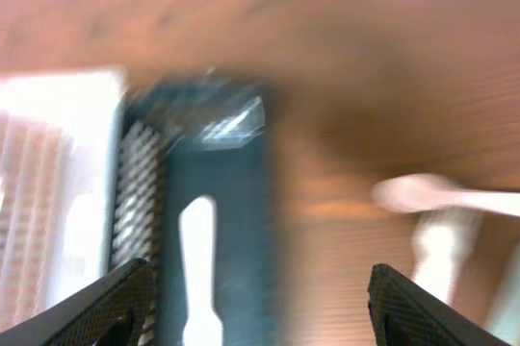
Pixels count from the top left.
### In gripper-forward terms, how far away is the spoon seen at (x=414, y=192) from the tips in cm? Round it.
Around 19 centimeters forward.

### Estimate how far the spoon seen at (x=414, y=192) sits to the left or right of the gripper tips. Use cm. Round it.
From here, 15 centimeters to the right.

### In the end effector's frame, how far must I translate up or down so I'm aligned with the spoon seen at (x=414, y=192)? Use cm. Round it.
It's 7 centimeters down in the gripper's frame.

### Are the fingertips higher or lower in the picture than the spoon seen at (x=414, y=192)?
The fingertips are lower in the picture.

